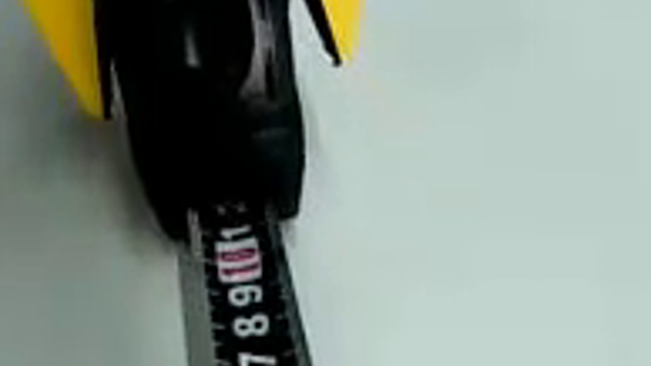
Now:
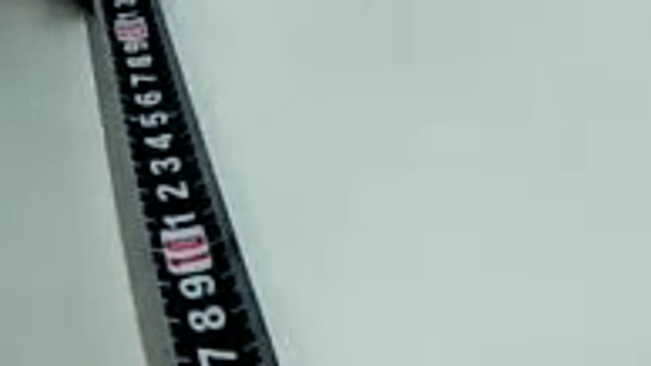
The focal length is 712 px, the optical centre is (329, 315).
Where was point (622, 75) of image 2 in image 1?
out of view
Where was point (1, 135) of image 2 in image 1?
out of view
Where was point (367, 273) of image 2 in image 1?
out of view
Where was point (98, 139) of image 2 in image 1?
out of view
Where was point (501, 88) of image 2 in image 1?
out of view
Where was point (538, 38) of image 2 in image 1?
out of view
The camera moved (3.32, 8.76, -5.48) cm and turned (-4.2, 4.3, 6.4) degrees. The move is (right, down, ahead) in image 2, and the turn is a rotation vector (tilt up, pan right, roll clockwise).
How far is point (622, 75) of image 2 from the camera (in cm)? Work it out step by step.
In image 1: out of view, so can't triangulate
Estimated depth ≈ 21.5 cm
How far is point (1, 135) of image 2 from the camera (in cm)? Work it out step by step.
In image 1: out of view, so can't triangulate
Estimated depth ≈ 21.2 cm
